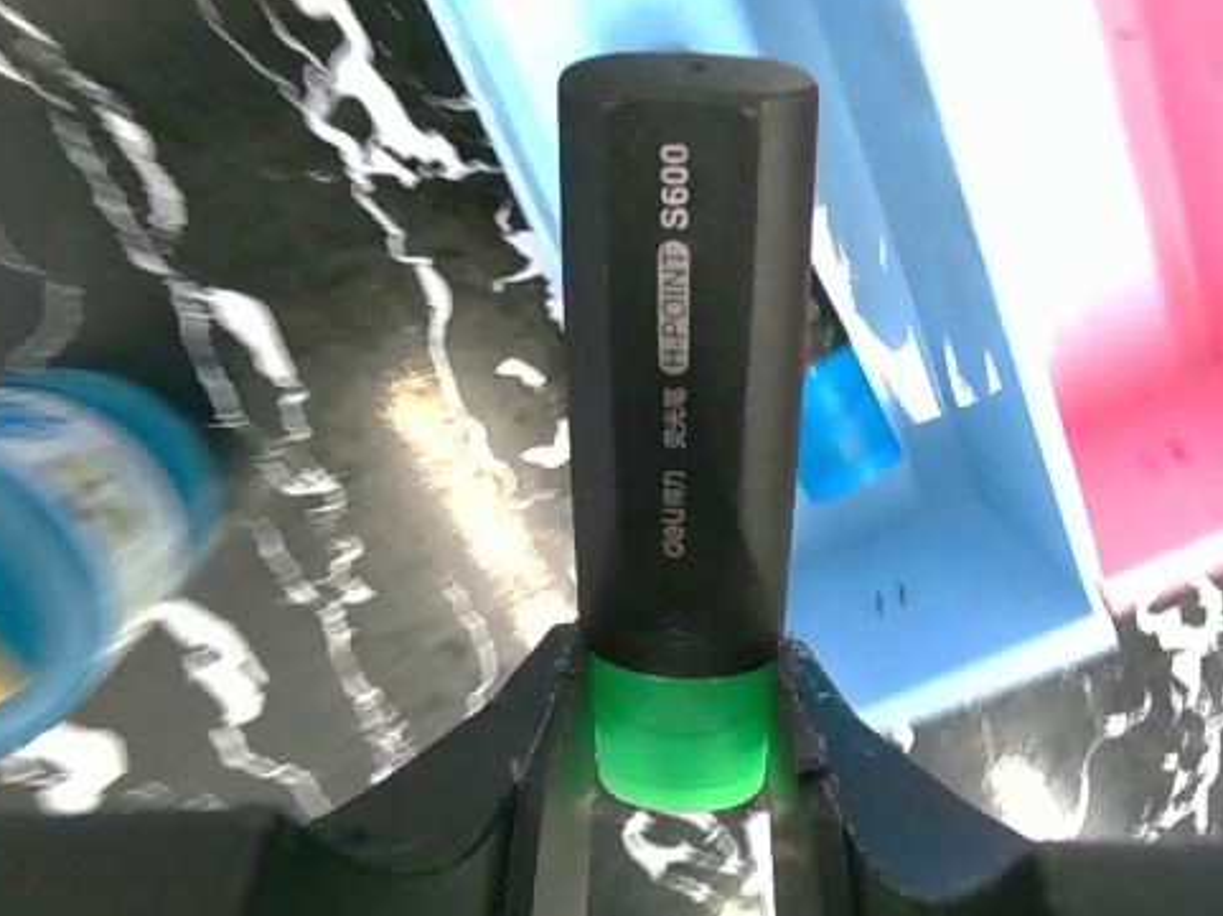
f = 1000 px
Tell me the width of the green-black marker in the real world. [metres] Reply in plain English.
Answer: About 0.026m across.
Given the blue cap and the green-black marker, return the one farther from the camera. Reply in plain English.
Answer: The blue cap sits farther back.
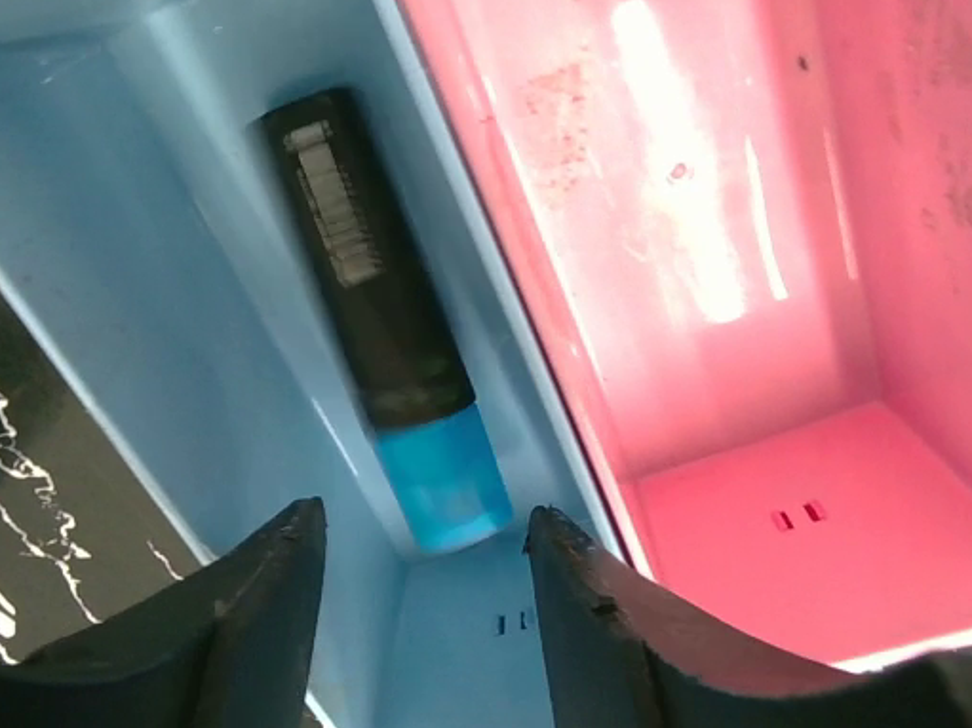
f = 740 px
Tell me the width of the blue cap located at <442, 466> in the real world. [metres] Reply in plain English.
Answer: About 0.025m across.
